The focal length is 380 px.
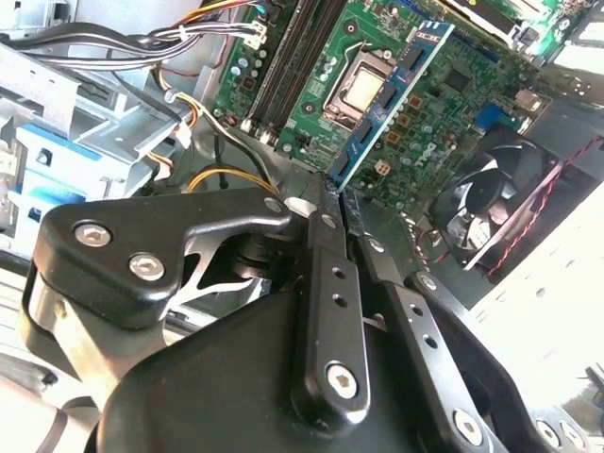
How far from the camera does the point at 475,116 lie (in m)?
0.34

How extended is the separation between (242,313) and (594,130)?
27.8 centimetres

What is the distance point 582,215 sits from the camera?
21.7 centimetres

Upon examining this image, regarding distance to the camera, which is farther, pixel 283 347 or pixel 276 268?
pixel 276 268

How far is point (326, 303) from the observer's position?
8.4 centimetres

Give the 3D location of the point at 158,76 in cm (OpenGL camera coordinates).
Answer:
(-11.7, 12.0, -30.3)

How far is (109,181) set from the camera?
0.740 feet

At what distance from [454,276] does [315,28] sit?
0.757 ft

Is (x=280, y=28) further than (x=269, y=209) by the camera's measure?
Yes

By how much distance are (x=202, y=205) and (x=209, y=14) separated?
8.71 inches

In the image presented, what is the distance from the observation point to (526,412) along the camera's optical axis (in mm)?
80

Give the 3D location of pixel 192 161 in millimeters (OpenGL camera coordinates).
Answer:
(-112, 63, -383)

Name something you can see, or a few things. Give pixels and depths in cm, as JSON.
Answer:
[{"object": "thin blue circuit-board ram stick", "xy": [387, 104], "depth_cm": 15.9}]

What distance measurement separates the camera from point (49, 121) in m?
0.21

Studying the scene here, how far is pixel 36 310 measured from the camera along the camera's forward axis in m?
0.08

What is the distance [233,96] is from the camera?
34.1 centimetres

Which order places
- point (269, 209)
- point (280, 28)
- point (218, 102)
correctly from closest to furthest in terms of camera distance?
1. point (269, 209)
2. point (280, 28)
3. point (218, 102)

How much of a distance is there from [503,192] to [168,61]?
0.30 meters
